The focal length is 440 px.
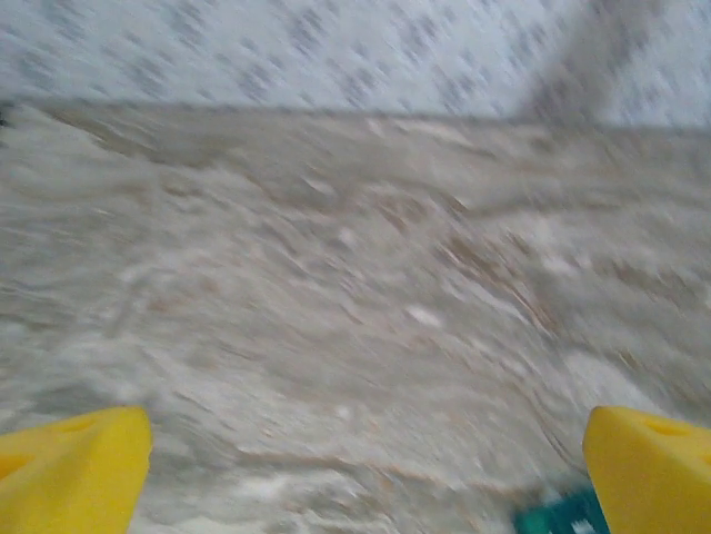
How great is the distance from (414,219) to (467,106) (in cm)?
17.7

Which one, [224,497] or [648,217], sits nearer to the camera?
[224,497]

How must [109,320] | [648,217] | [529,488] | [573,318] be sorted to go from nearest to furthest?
[529,488]
[109,320]
[573,318]
[648,217]

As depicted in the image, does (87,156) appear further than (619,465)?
Yes

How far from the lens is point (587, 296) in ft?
1.422

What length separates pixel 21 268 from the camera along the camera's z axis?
39.4cm

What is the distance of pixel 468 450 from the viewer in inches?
13.96

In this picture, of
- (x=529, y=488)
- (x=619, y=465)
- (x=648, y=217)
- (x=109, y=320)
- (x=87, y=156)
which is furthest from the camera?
(x=648, y=217)

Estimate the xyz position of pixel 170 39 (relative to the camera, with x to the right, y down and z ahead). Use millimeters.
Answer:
(-194, -232, 440)

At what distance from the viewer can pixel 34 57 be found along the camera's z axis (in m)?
0.452

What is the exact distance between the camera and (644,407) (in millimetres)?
384

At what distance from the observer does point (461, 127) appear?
0.532m

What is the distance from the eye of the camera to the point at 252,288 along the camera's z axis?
40.5 cm

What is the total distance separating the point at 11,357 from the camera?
1.168 ft

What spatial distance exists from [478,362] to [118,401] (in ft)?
0.998

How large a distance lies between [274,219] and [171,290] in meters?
0.120

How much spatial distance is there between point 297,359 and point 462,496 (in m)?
0.172

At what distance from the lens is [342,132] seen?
510 millimetres

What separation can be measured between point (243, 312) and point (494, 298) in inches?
9.37

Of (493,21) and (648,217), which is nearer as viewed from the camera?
(493,21)

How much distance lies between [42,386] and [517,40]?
54.9cm

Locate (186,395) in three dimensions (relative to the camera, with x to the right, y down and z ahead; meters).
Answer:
(-0.143, 0.104, 0.355)

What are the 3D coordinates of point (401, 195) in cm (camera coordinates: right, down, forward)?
(4.4, -7.8, 47.3)
